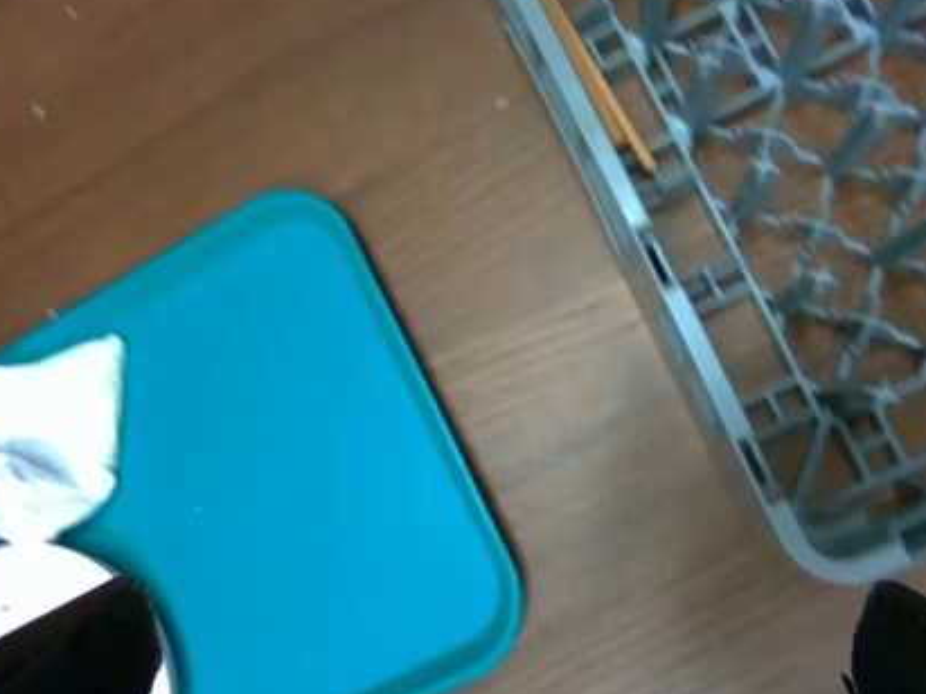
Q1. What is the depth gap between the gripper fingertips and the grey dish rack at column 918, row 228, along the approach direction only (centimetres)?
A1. Looks like 25.0 cm.

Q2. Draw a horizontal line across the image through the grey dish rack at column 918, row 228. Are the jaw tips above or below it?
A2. The jaw tips appear below the grey dish rack at column 918, row 228 in the image.

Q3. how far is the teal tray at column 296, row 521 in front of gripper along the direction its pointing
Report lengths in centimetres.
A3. 28.1 cm.

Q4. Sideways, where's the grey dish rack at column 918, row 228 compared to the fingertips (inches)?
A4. Something like 7.3 in to the right.

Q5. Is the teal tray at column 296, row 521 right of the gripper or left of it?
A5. left

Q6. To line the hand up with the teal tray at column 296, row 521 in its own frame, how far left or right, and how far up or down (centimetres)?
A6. Move 12.5 cm to the left and 20.2 cm down.

